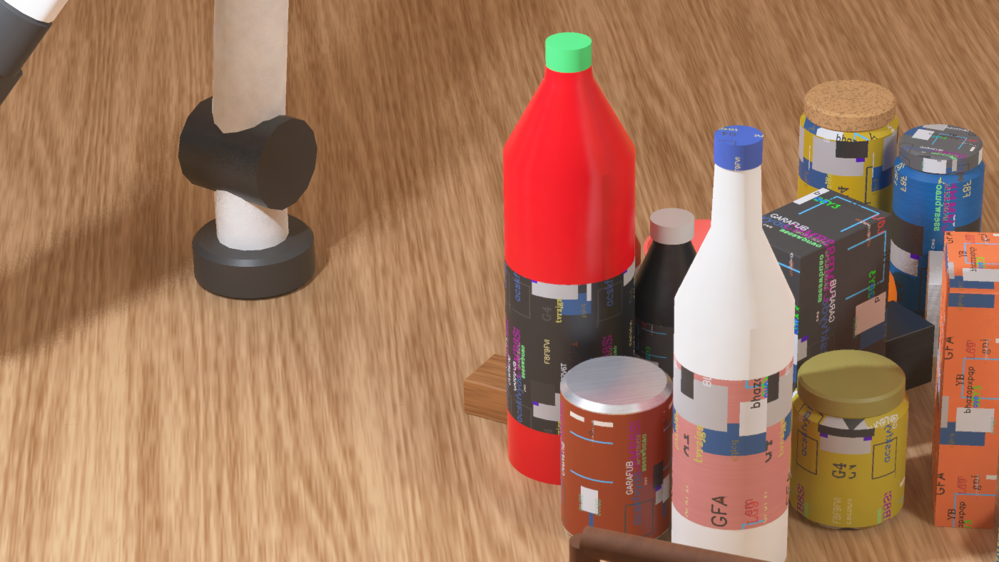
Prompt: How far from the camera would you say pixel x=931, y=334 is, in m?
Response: That's 2.14 meters.

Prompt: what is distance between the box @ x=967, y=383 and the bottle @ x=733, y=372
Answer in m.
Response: Around 0.17 meters.

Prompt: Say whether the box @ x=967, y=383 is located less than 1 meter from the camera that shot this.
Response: no

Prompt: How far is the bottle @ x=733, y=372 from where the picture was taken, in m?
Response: Its depth is about 1.85 meters.

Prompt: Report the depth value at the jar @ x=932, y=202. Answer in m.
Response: The camera is 2.20 meters from the jar @ x=932, y=202.

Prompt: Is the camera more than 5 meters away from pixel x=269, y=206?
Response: no

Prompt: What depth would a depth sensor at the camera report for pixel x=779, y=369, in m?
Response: 1.87 meters.

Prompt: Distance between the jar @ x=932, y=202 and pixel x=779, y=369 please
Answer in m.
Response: Roughly 0.38 meters.

